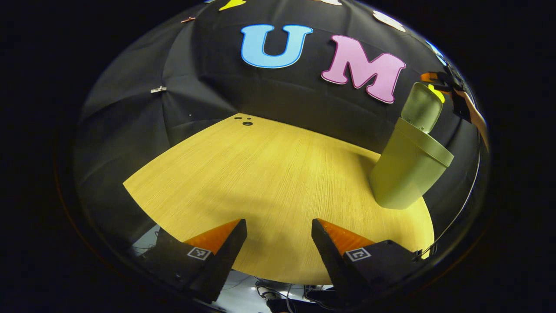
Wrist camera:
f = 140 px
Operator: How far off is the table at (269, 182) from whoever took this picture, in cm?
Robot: approx. 37.6 centimetres
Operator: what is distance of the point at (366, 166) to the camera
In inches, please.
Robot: approx. 21.6 inches
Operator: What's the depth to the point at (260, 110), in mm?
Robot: approx. 708 millimetres
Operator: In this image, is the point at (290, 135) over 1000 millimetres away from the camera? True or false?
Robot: false
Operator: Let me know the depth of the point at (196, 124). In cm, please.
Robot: approx. 71.2 centimetres
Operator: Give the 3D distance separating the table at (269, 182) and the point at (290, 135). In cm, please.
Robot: approx. 36.1 centimetres
